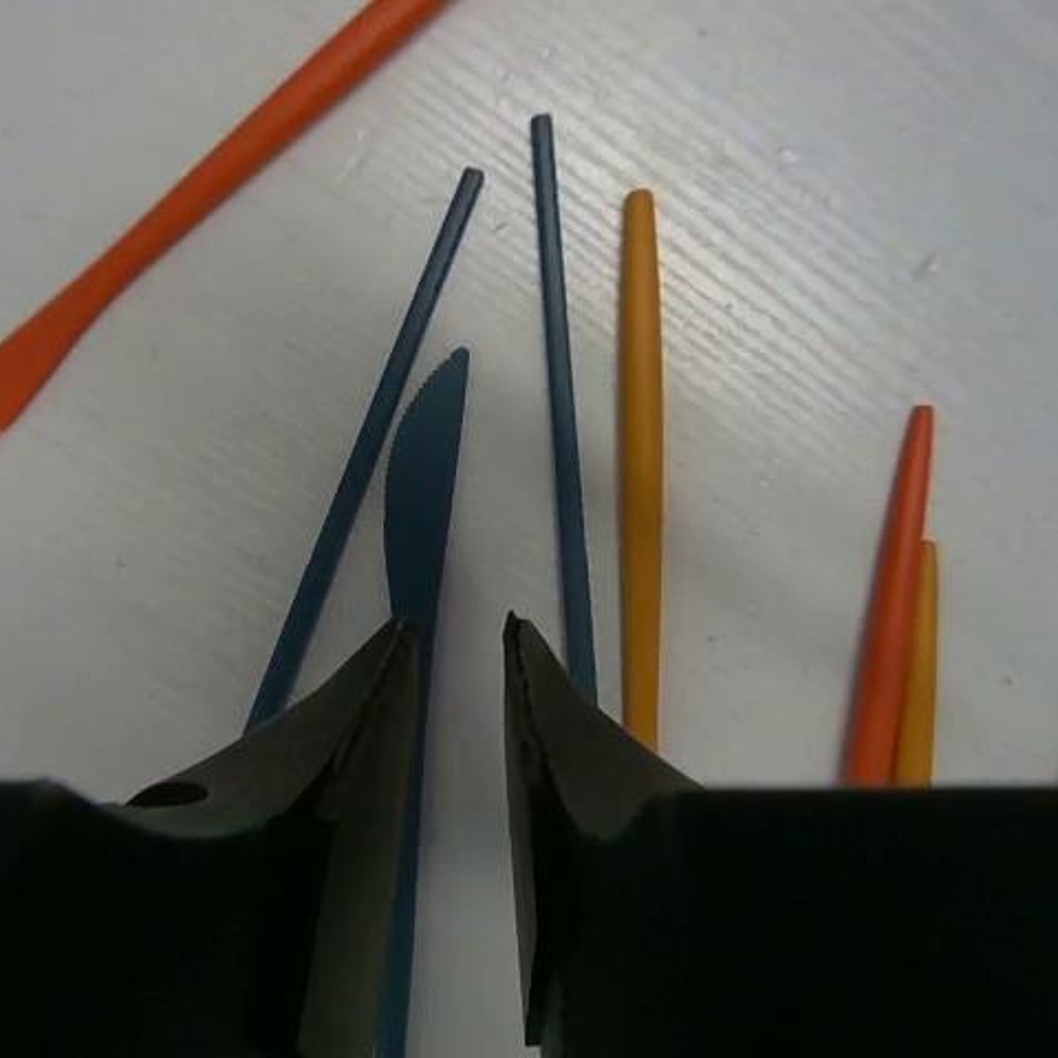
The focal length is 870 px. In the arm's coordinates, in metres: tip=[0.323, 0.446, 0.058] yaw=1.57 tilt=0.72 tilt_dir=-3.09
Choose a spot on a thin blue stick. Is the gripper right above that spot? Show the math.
Thin blue stick: pixel (543, 131)
Spot straight below the gripper: (474, 591)
Error right in the image: about 0.014 m
Error up in the image: about 0.091 m
Image right, in the arm's axes = (cos(yaw), sin(yaw)) = (cos(1.57), sin(1.57)) = (0.001, 1.000)
Image up, in the arm's axes = (-sin(yaw), cos(yaw)) = (-1.000, 0.001)
Move = error right * image right + error up * image up = 0.014 * (0.001, 1.000) + 0.091 * (-1.000, 0.001) = (-0.091, 0.014) m
Target = tip + move = (0.323, 0.446) + (-0.091, 0.014) = (0.232, 0.460) m
Length of the move = sqrt((-0.091)^2 + 0.014^2) = 0.092 m
Lined up (within 0.02 m)? 0.092 >= 0.02, so no
